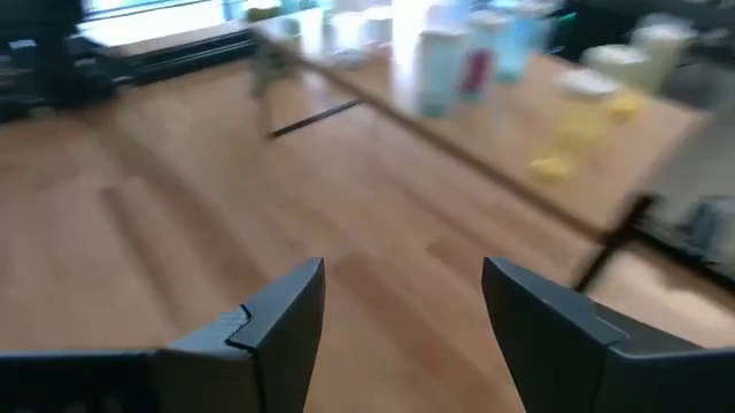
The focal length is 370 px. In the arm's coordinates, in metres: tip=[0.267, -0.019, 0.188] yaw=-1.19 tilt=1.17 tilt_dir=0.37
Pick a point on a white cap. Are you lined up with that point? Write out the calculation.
White cap: at (586, 84)
Where the gripper would land if it went straight down: below the picture
Gap right in the picture: about 0.183 m
Gap up in the picture: about 0.254 m
Picture right, in the arm's axes = (cos(yaw), sin(yaw)) = (cos(-1.19), sin(-1.19)) = (0.372, -0.928)
Picture up, in the arm's axes = (-sin(yaw), cos(yaw)) = (0.928, 0.372)
Move = gap right * picture right + gap up * picture up = 0.183 * (0.372, -0.928) + 0.254 * (0.928, 0.372) = (0.304, -0.075) m
Target = tip + move = (0.267, -0.019) + (0.304, -0.075) = (0.571, -0.094) m
Length of the move = sqrt(0.304^2 + (-0.075)^2) = 0.313 m
Lined up (within 0.02 m)? 0.313 >= 0.02, so no
